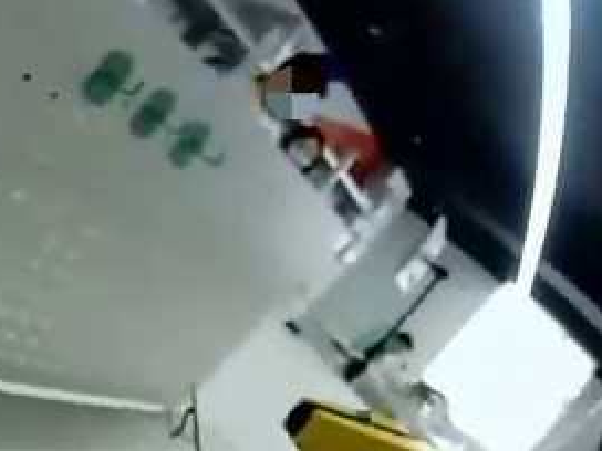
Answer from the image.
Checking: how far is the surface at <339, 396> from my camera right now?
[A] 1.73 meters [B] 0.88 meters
[A] 1.73 meters
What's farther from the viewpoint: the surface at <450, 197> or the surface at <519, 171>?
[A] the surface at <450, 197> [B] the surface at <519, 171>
[A] the surface at <450, 197>
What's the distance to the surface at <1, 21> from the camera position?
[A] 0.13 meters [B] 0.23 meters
[B] 0.23 meters
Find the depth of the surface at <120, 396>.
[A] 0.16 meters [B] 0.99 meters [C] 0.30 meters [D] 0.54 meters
[D] 0.54 meters
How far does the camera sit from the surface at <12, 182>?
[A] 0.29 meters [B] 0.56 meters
[A] 0.29 meters
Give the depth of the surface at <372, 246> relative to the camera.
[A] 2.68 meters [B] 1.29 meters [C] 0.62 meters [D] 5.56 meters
[D] 5.56 meters
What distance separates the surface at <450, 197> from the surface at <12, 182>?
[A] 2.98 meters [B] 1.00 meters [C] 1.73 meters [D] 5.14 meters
[D] 5.14 meters
